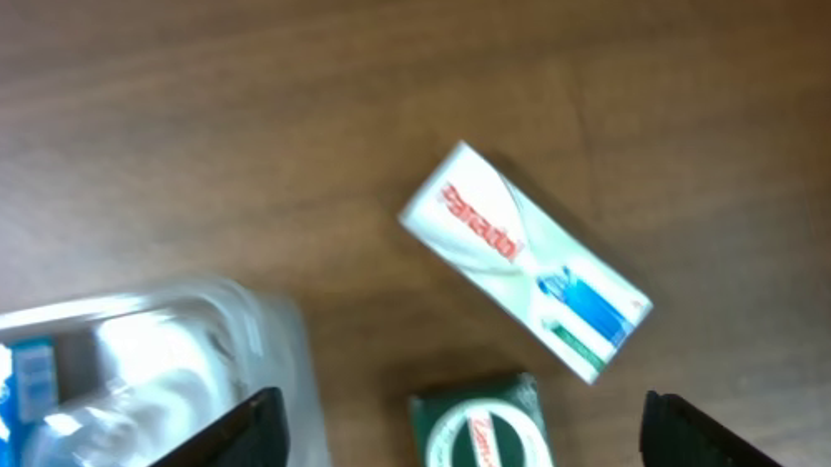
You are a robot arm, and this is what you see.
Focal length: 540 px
(1) If the end effector travels 10 in straight along where it's pointed, does it stop short of the white Panadol box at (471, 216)? Reply YES or NO.
Solution: NO.
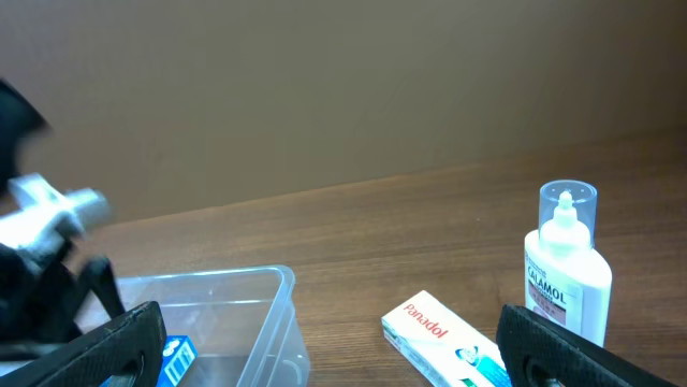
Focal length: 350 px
(2) If the end effector travels 2 in straight along where it's pointed, does it stop short of the bottle? Reply YES or NO.
Solution: YES.
